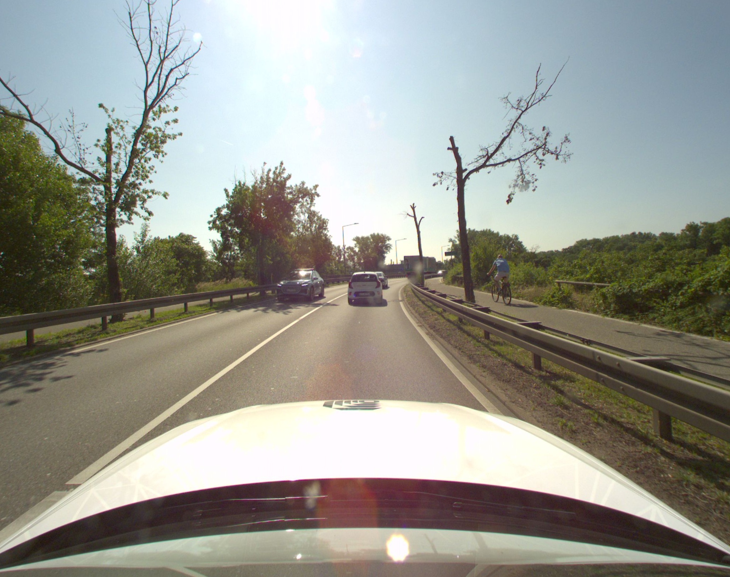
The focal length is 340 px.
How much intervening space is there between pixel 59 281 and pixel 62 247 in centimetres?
137

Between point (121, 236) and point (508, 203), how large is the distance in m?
18.4

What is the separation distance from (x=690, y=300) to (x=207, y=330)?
1085cm

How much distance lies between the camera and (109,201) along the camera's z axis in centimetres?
978

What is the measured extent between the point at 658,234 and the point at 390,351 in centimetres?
922

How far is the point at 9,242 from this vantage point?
10.8 meters

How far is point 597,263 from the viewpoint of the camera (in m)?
11.7

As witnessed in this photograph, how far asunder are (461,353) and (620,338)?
3.06 m

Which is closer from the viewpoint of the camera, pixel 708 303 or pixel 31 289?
pixel 708 303

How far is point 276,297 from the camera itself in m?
20.5

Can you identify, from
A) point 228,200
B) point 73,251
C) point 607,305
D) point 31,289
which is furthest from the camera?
point 228,200

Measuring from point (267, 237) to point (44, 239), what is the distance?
1311 centimetres

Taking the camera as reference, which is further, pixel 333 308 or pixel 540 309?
pixel 333 308

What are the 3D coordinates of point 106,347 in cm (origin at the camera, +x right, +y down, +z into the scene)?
(-536, 121, 689)

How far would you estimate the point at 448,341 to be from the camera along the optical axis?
7.00 meters

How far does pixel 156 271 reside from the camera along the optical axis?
19.5 meters

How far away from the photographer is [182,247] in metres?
26.1

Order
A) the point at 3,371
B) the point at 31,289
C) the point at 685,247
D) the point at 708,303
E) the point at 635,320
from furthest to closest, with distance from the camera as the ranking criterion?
the point at 31,289, the point at 685,247, the point at 635,320, the point at 708,303, the point at 3,371

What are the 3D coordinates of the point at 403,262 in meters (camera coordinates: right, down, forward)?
(5.84, -4.10, 53.83)

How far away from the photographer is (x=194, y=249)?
27652 mm

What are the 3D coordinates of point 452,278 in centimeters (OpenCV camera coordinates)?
(622, -77, 2524)

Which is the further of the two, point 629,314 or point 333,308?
point 333,308

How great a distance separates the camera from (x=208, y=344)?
7223 millimetres
